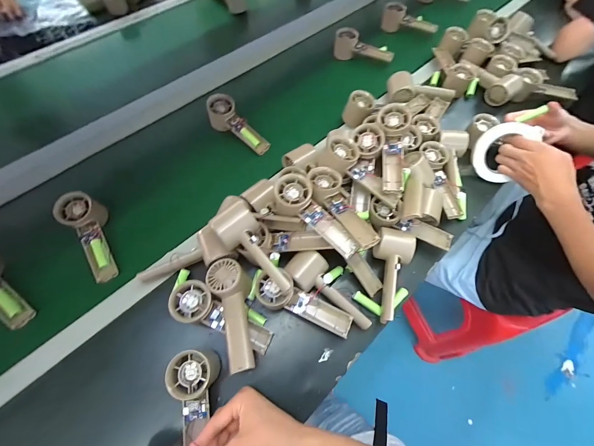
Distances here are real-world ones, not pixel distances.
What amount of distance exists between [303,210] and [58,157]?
0.778 meters

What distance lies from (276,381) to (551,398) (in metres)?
1.312

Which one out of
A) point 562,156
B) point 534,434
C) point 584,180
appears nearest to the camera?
point 562,156

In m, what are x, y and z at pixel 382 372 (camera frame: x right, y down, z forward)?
(0.380, 0.664, 1.202)

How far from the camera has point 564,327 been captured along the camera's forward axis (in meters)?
1.144

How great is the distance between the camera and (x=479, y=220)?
2.613ft

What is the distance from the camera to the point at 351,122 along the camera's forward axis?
0.611 metres

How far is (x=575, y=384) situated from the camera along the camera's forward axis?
1.082m

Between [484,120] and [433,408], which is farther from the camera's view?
[433,408]

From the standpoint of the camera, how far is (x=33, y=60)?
2.300 feet

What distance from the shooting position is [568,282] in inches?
21.71

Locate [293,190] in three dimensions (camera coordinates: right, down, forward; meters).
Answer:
(-0.005, -0.052, 0.431)

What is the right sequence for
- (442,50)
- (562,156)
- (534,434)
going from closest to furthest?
(562,156)
(442,50)
(534,434)

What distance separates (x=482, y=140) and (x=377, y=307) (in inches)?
15.96

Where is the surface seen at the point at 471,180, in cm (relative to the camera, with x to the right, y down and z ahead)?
(37.5, -9.2, 58.0)

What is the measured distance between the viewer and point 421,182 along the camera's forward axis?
19.23 inches

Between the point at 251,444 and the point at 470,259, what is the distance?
2.099 ft

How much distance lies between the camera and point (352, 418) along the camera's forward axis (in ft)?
1.701

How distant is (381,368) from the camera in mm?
1209

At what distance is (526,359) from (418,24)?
1330mm

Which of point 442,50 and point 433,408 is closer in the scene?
point 442,50

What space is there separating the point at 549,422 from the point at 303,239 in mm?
1344

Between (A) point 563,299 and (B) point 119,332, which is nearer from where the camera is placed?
(B) point 119,332
